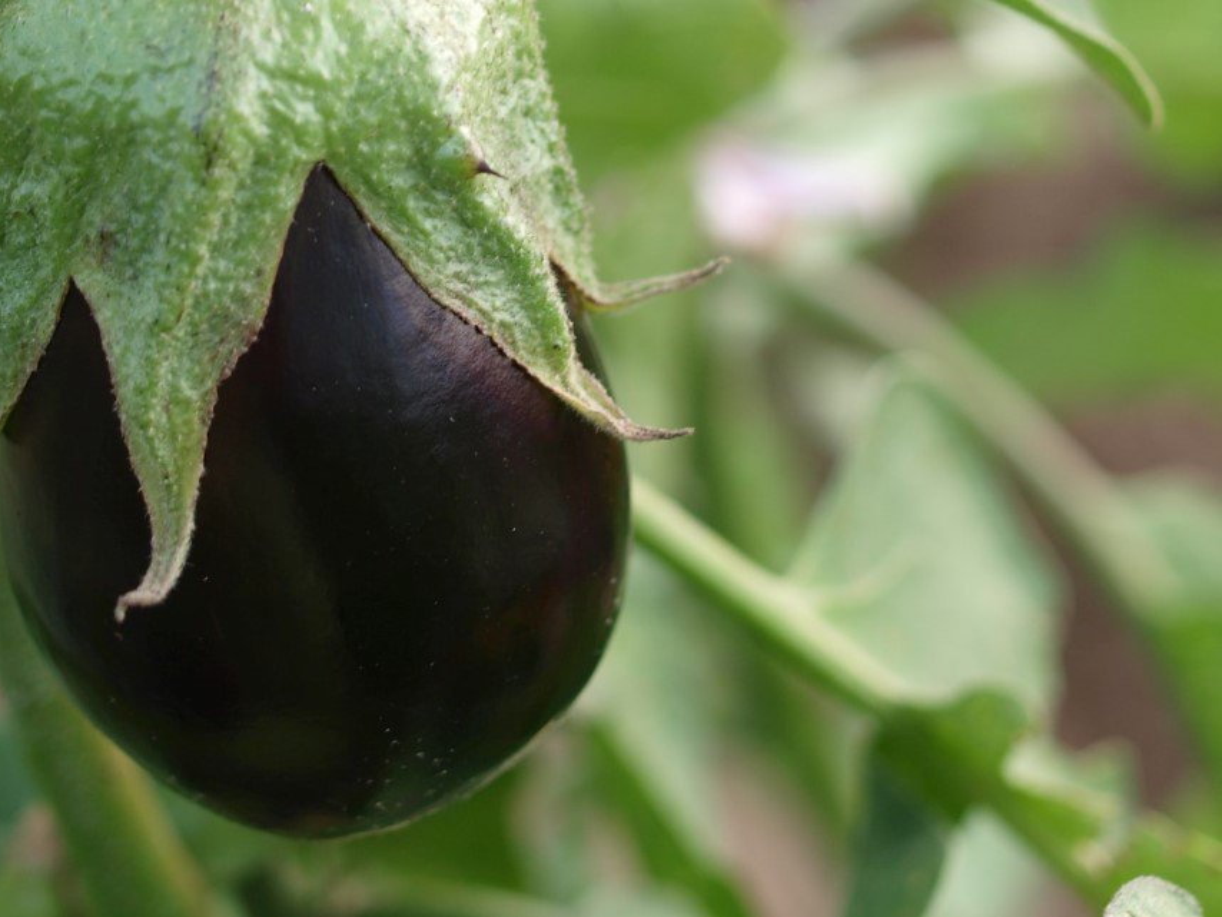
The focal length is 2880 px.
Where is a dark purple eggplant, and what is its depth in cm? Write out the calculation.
Location: (326, 551)
Edges: (7, 557), (623, 542)
Span in the image = √((623 - 7)² + (557 - 542)²) = 616 px
Physical span ≈ 6.8 cm
Distance = focal length × physical span / span in the image = 2880 × 6.8 / 616 = 31.8 cm
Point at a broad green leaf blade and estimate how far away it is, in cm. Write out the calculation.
Location: (932, 558)
Edges: (867, 422), (1038, 718)
Span in the image = √((1038 - 867)² + (718 - 422)²) = 342 px
Physical span ≈ 6.1 cm
Distance = focal length × physical span / span in the image = 2880 × 6.1 / 342 = 51.4 cm
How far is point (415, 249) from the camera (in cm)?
31.3
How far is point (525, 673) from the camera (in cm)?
32.4
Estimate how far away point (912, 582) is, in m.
0.494
